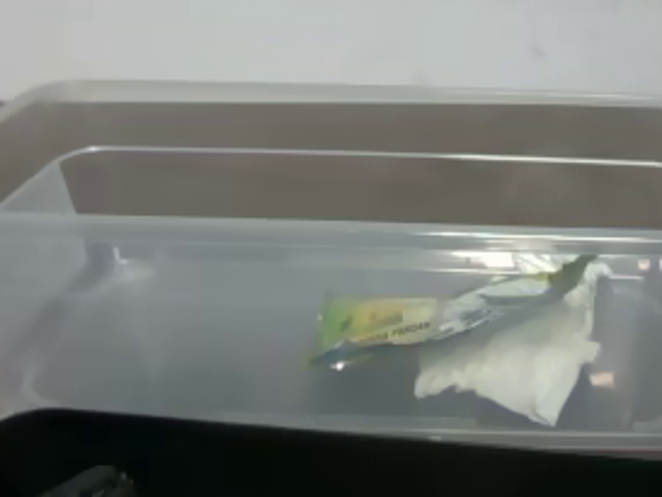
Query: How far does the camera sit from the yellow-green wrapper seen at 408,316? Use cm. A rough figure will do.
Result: 29 cm.
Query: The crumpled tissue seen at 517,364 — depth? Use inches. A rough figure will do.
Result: 12 in.
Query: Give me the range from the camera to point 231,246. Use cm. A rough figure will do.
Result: 28 cm.
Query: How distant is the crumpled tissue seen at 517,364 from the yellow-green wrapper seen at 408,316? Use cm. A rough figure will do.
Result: 5 cm.
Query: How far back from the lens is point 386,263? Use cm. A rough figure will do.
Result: 27 cm.
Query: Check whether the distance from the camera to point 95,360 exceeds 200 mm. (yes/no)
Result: Yes.
